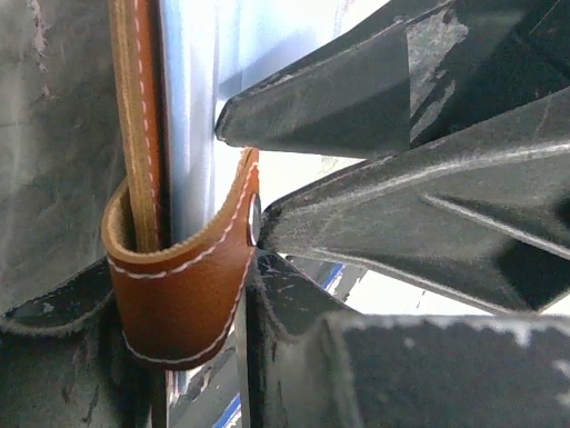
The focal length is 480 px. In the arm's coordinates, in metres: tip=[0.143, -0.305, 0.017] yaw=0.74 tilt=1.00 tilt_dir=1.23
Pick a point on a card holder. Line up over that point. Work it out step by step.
Card holder: at (178, 282)
Where the gripper would land: (170, 206)
Offset right in the image ≈ -0.050 m
Offset up in the image ≈ 0.028 m (measured parallel to the ground, though from here the point appears below the landing spot)
Image right, in the arm's axes = (cos(yaw), sin(yaw)) = (cos(0.74), sin(0.74)) = (0.738, 0.674)
Image up, in the arm's axes = (-sin(yaw), cos(yaw)) = (-0.674, 0.738)
Move = offset right * image right + offset up * image up = -0.050 * (0.738, 0.674) + 0.028 * (-0.674, 0.738) = (-0.056, -0.013) m
New position = tip + move = (0.143, -0.305) + (-0.056, -0.013) = (0.087, -0.318) m
Length of the move = sqrt((-0.056)^2 + (-0.013)^2) = 0.057 m
Lined up before moving (within 0.02 m)? 0.057 >= 0.02, so no
